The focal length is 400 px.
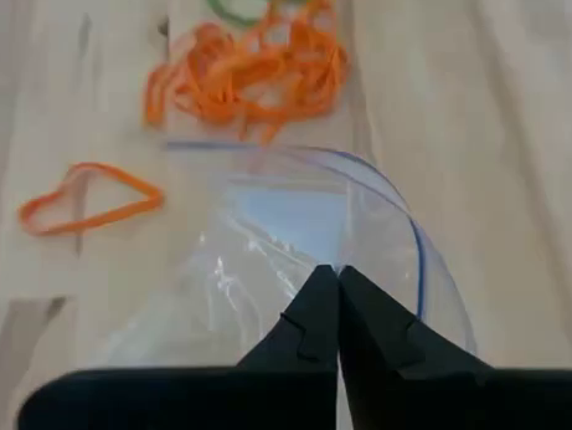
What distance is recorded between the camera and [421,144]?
0.252 meters

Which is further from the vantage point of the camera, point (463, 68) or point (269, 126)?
point (463, 68)

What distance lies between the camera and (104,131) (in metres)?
0.241

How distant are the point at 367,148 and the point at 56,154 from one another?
182 mm

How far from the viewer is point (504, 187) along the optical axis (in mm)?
245

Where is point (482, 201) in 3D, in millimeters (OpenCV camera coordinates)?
(120, -8, 241)

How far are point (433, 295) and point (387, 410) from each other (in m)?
0.166

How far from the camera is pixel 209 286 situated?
213mm

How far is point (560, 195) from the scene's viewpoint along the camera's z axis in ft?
0.806

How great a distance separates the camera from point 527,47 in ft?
0.941

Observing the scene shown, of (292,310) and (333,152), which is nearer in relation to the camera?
(292,310)

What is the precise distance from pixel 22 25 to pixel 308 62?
0.606 ft

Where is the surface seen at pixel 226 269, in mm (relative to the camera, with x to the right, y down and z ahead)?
(-31, 29, 216)

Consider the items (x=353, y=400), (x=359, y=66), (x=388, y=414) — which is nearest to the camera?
(x=388, y=414)

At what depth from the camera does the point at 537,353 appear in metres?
0.211

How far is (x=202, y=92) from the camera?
0.244 metres
